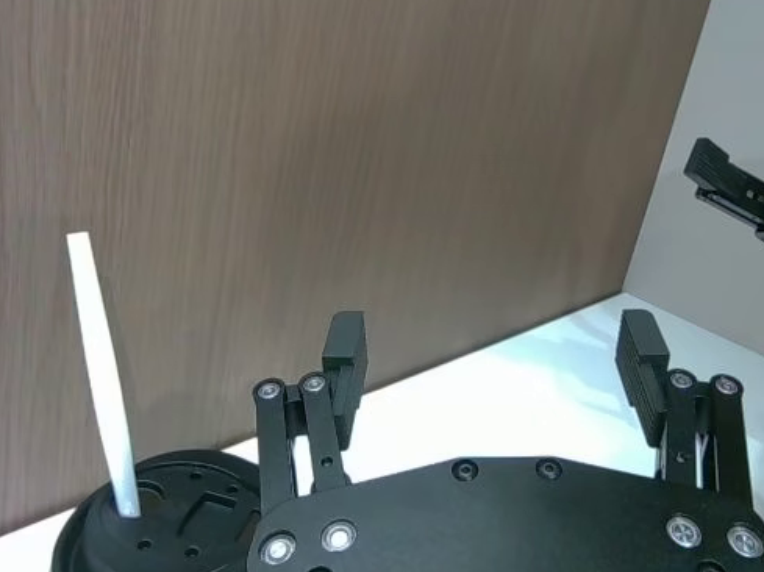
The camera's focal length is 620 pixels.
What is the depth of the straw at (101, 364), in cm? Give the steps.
Real span ≈ 11.1 cm
Opposite edges: (78, 233), (129, 516)
Span in the image = √((129 - 78)² + (516 - 233)²) = 288 px
Depth = focal length · real span / span in the image = 620 · 11.1 / 288 = 23.9 cm
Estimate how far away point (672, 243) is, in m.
0.901
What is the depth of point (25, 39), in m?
0.264
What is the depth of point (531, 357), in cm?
67.0
